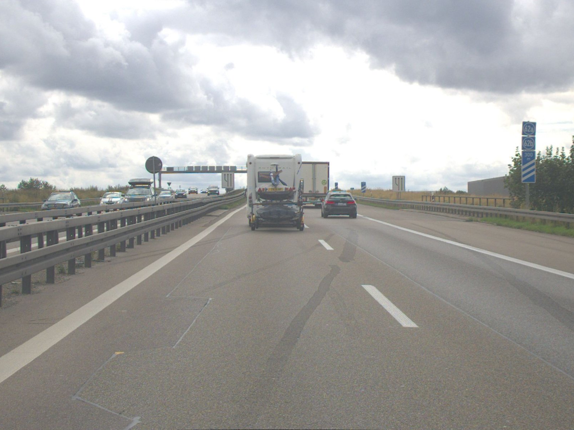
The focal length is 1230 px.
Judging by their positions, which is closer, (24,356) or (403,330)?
(24,356)

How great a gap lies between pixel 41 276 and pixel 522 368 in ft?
30.7

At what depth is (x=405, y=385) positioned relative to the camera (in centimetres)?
950

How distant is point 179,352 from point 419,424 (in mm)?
3710

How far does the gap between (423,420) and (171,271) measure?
1478cm

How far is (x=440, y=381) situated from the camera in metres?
9.75

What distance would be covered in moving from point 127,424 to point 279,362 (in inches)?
119

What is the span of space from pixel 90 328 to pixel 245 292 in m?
4.73

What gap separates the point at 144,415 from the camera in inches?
322

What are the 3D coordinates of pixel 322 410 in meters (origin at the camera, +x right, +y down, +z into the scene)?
(0.24, 1.34, 8.45)

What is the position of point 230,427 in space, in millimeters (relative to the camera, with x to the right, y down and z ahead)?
(-356, 1337, 7778)

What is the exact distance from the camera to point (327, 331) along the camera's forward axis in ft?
42.8

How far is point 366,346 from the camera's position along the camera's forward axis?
1192cm

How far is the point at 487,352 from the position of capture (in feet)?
37.9

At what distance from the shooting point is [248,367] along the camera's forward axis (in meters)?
10.4

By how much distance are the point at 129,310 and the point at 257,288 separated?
350 cm

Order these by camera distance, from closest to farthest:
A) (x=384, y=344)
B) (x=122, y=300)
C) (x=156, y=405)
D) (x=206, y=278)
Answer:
(x=156, y=405), (x=384, y=344), (x=122, y=300), (x=206, y=278)

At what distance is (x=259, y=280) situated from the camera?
802 inches

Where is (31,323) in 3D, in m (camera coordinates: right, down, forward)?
(-2.88, 1.22, 13.85)

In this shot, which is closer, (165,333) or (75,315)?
(165,333)

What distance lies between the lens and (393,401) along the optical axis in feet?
28.8

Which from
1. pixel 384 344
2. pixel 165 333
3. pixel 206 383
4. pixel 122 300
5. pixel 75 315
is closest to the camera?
pixel 206 383

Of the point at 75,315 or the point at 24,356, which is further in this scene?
the point at 75,315
